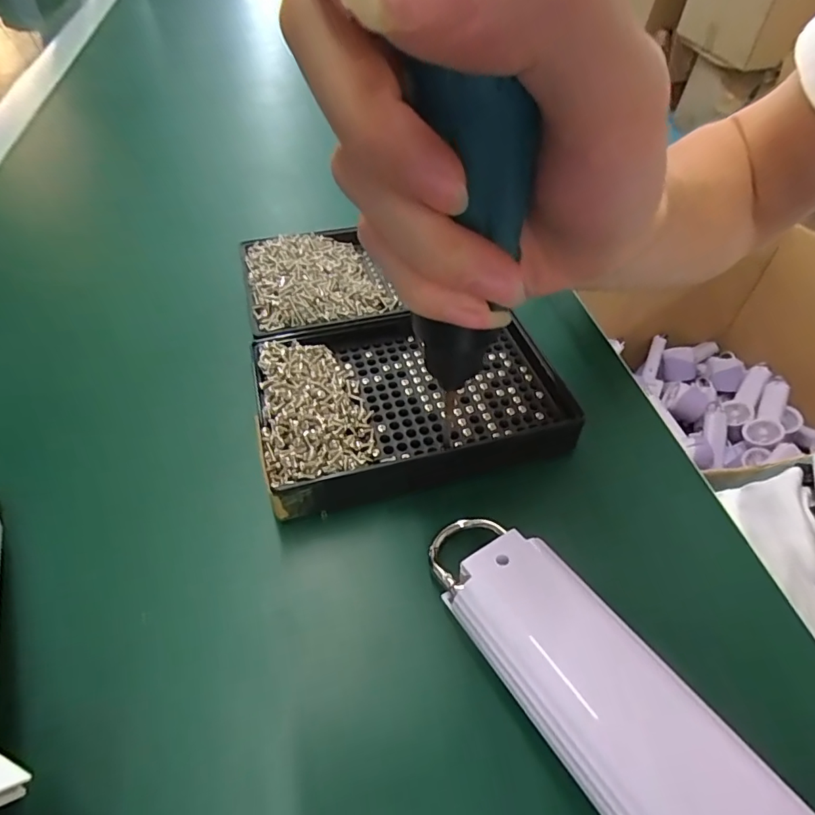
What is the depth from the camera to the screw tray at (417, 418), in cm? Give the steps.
Edge pixels: (261, 455), (572, 393)
Actual size parallel to the image plane ≈ 14.4 cm
Size in the image = √((572 - 261)² + (455 - 393)²) = 317 px
Focal length ≈ 510 px
Depth = focal length · actual size / size in the image = 510 · 14.4 / 317 = 23.2 cm
